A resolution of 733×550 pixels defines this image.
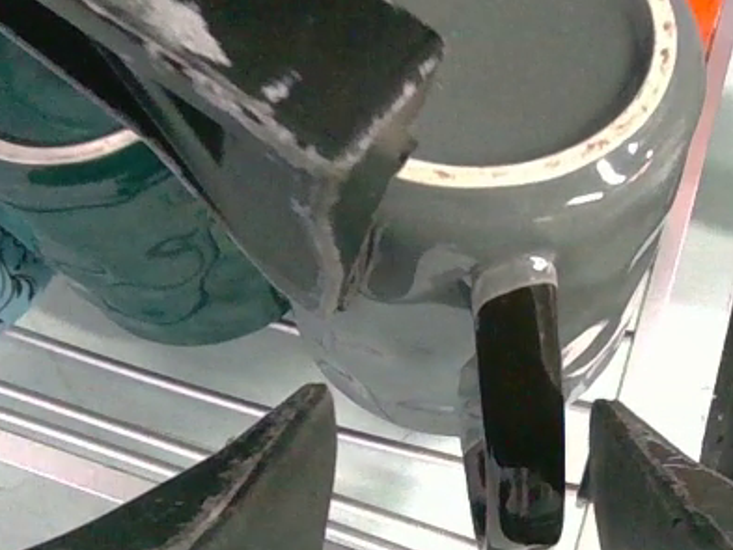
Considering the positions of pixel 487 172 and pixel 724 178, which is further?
pixel 724 178

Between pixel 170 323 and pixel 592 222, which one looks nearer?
pixel 592 222

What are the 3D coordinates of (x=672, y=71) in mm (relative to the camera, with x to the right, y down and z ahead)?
(50, -33, 128)

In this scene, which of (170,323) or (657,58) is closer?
(657,58)

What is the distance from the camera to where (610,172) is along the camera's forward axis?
123mm

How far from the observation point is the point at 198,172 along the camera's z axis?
126mm

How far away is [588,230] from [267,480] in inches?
2.50

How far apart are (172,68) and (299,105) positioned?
0.01 m

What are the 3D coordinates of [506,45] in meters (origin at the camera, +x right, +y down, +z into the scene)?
(0.024, -0.038, 0.135)

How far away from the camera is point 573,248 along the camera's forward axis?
5.04 inches

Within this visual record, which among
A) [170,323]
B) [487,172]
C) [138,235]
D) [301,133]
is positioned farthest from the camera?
[170,323]

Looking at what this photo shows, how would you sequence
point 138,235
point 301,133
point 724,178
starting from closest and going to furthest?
point 301,133 → point 138,235 → point 724,178

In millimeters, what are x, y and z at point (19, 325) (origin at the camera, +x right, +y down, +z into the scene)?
(-126, 19, 312)

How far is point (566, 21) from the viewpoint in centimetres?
13.6

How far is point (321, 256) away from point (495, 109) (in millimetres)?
38

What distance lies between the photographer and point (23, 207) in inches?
7.34

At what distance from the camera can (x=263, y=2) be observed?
0.08 meters

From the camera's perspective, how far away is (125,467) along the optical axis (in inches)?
11.08

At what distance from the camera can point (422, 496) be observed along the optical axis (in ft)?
0.85

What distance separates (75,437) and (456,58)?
0.701 feet

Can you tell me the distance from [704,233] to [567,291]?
17.3 centimetres

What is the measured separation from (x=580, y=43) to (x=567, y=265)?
0.123 feet

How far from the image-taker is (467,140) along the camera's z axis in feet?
0.42
